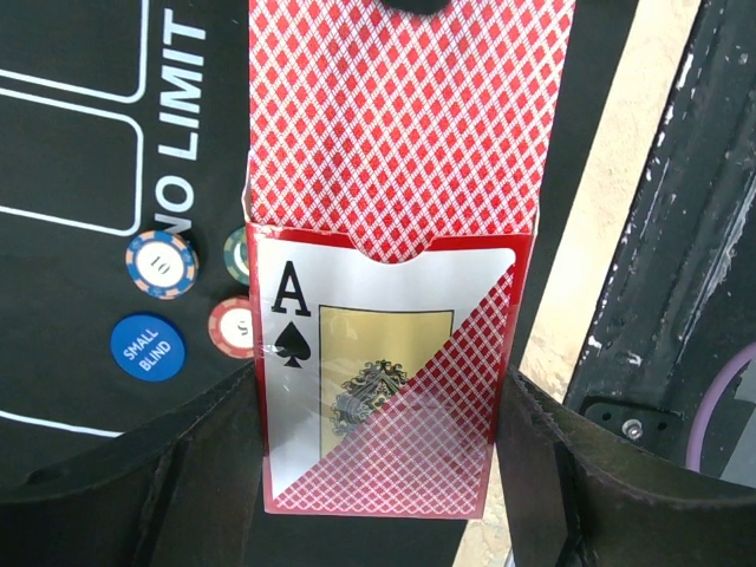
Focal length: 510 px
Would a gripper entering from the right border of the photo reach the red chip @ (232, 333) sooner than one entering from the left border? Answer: no
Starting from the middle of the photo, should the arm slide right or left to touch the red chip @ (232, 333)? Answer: left
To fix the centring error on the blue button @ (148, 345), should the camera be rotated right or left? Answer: left
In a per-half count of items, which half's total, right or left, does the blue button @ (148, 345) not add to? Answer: right
